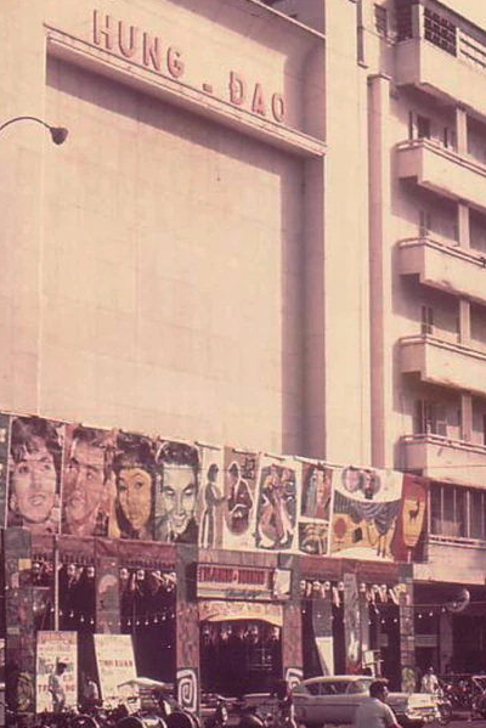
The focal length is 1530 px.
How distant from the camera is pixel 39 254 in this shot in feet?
146

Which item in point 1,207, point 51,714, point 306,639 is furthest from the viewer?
point 306,639

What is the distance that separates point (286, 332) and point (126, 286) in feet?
28.4

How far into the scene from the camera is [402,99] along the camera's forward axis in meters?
61.9

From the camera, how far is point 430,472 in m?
58.6

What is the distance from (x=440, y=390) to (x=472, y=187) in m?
8.62

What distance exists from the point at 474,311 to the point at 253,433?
16.0 metres

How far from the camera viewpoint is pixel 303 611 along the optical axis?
169 ft

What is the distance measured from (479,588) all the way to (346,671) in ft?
40.8

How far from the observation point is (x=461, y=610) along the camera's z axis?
6024 centimetres

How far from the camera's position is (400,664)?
55204 mm

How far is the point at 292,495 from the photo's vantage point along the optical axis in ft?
167

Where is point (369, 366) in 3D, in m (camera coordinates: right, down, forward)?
(4.82, 0.09, 58.14)

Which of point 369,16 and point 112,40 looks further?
point 369,16

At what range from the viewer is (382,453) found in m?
57.5

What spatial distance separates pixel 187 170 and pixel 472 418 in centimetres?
1827

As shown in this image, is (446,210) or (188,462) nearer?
(188,462)

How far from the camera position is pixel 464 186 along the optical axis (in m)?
62.8

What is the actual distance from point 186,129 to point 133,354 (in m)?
8.49

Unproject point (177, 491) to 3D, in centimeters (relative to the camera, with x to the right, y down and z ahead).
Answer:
(-197, 387, 4636)

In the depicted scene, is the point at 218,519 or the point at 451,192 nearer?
the point at 218,519

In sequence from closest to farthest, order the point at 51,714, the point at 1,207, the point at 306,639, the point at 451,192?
the point at 51,714, the point at 1,207, the point at 306,639, the point at 451,192

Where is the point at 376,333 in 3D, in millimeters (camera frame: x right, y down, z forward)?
(5083, -1159, 58580)
